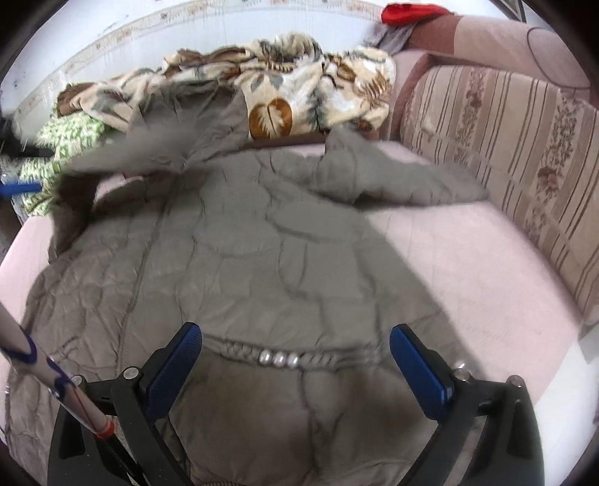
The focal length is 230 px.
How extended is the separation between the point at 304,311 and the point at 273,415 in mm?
82

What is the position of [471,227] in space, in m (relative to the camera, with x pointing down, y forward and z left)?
(-0.050, 0.304, -0.295)

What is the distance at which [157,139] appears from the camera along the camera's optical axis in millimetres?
392

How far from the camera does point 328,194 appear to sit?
1.001ft

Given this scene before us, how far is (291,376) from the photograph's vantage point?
0.458 ft

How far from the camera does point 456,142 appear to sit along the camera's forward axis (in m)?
0.424

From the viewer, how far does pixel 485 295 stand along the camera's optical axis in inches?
8.17

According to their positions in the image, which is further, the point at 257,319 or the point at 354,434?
the point at 257,319

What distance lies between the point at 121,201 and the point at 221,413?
1.365 feet

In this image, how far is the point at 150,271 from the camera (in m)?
0.213

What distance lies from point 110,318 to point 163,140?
1.399ft

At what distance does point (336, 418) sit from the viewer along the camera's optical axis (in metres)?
0.116

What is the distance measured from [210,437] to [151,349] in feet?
0.283

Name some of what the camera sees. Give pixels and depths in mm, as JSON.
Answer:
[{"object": "pink quilted bed", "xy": [467, 261], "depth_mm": 249}, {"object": "leaf-print blanket", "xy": [299, 89], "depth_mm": 481}, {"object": "large olive quilted hooded jacket", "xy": [261, 254], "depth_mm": 224}]

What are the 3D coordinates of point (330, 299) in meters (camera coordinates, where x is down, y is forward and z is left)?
(0.034, 0.180, -0.027)

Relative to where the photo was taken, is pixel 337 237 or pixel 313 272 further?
pixel 337 237

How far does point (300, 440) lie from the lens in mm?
107

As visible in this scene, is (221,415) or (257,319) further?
(257,319)
